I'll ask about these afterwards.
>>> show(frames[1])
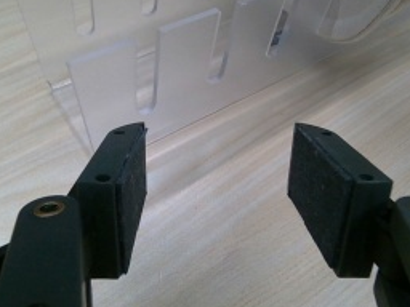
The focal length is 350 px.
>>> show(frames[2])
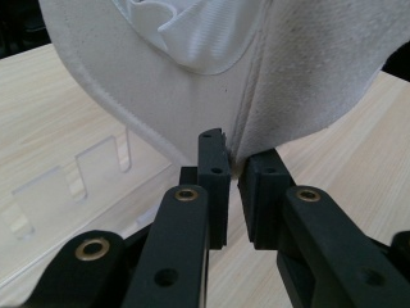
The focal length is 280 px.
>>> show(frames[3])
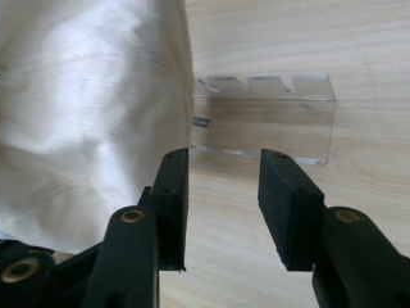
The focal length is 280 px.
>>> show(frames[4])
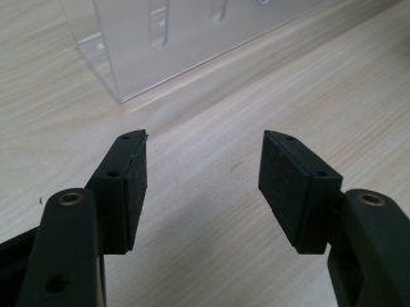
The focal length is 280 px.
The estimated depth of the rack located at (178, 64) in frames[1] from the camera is 5.8 inches.
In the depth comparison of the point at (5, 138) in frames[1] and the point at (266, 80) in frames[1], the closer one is the point at (5, 138) in frames[1].
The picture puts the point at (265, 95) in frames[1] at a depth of 8.3 inches.
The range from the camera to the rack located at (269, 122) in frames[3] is 11.4 inches.
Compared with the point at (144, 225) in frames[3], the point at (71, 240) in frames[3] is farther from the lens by 4.7 inches.
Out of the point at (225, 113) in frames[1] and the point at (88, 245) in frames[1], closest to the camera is the point at (88, 245) in frames[1].
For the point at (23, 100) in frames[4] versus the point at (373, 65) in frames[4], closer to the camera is the point at (23, 100) in frames[4].
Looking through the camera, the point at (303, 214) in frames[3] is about 3.0 inches away.
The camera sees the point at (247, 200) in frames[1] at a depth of 6.7 inches.
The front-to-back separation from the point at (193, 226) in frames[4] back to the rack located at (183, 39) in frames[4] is 0.9 inches.
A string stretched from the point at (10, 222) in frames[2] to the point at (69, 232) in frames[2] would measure 1.8 inches.
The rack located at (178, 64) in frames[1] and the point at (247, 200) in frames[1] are 2.8 inches apart.
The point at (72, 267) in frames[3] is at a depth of 2.6 inches.
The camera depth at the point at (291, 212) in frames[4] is 3.4 inches.
